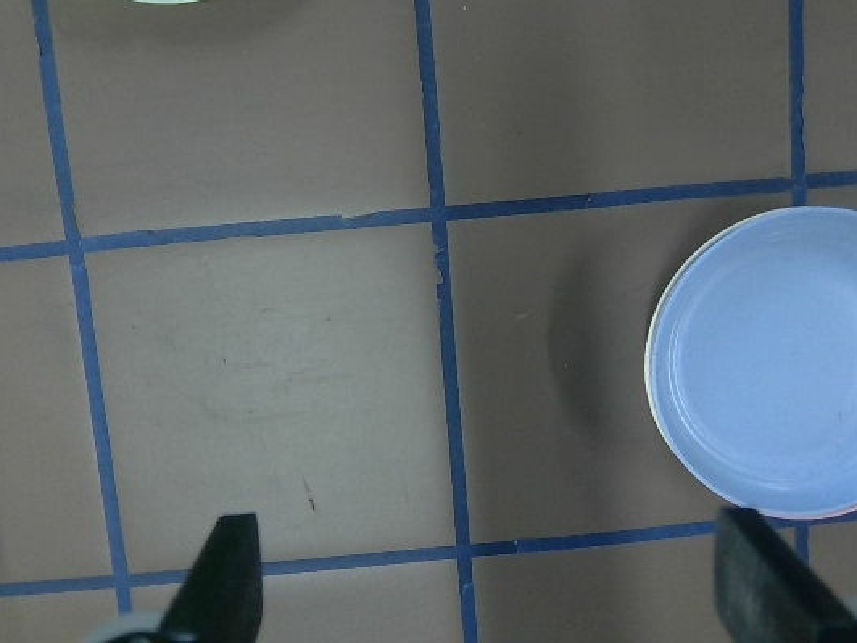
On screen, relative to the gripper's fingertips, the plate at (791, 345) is higher.
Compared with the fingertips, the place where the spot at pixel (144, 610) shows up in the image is lower.
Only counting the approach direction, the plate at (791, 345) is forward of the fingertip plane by 35.1cm.
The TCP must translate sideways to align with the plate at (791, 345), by 23.6cm to the right.
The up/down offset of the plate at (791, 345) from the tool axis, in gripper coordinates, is 4.1cm down.
